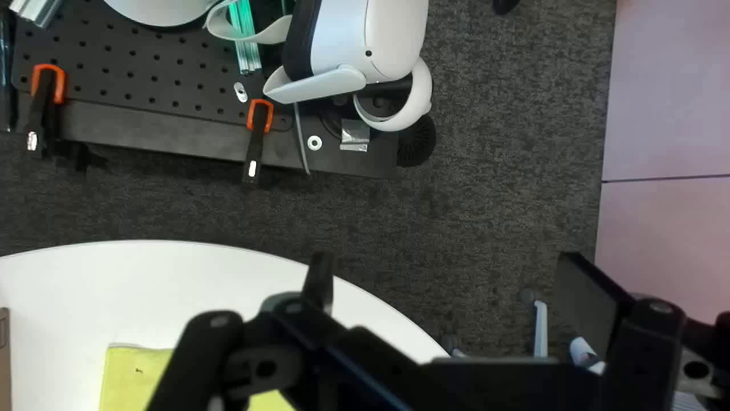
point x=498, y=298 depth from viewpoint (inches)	62
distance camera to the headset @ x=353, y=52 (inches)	16
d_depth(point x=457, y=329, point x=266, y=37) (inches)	40
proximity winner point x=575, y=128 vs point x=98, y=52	point x=98, y=52
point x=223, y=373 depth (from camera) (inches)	4
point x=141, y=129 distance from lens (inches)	22
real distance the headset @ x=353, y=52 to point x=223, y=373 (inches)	14
